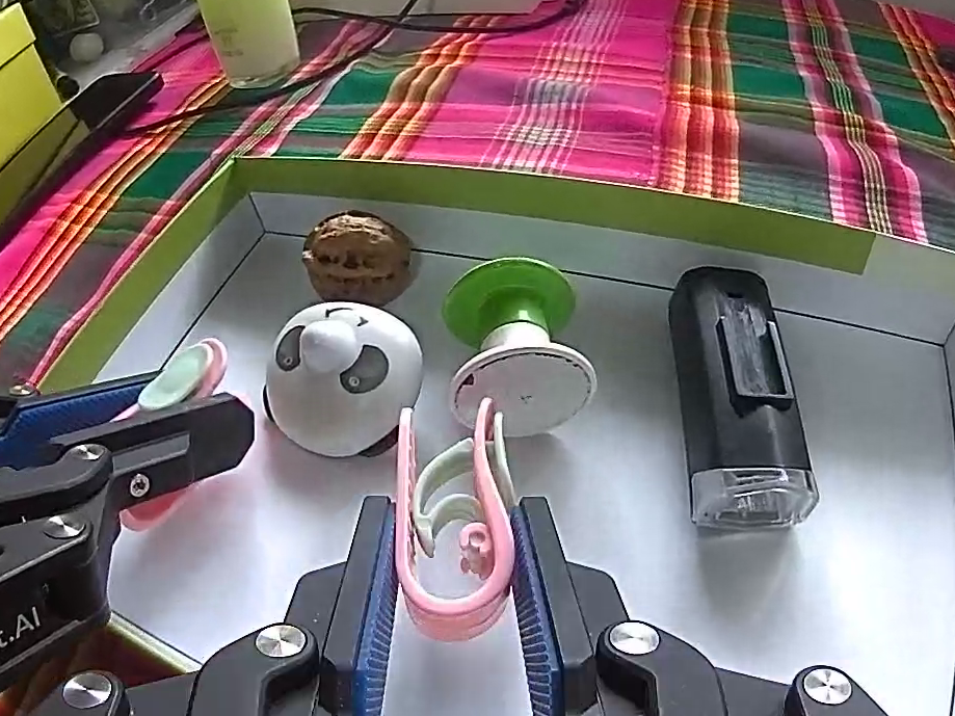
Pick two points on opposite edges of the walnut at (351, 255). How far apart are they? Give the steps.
Real size ≈ 3.2 cm
Edges: (303, 250), (412, 263)
Apparent size = √((412 - 303)² + (263 - 250)²) = 110 px
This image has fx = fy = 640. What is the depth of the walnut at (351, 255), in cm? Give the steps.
Depth = focal length × real size / apparent size = 640 × 3.2 / 110 = 18.6 cm
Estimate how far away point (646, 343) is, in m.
0.169
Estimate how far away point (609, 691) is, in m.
0.072
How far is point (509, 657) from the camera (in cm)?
12.4
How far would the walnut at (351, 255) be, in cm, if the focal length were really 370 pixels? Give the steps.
Depth = focal length × real size / apparent size = 370 × 3.2 / 110 = 10.8 cm
